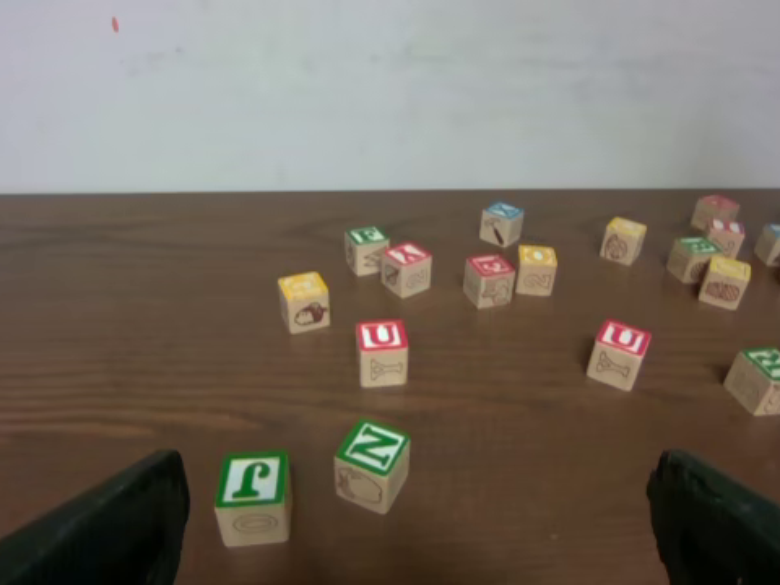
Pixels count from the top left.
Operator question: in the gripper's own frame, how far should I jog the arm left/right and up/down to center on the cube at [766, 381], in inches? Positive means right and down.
[+8.4, +4.5]
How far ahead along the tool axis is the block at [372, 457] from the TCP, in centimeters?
12.4
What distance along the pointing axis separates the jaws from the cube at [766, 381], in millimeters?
192
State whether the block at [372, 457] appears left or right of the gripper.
left
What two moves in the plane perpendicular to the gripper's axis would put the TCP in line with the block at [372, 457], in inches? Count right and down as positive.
[-0.8, +4.4]
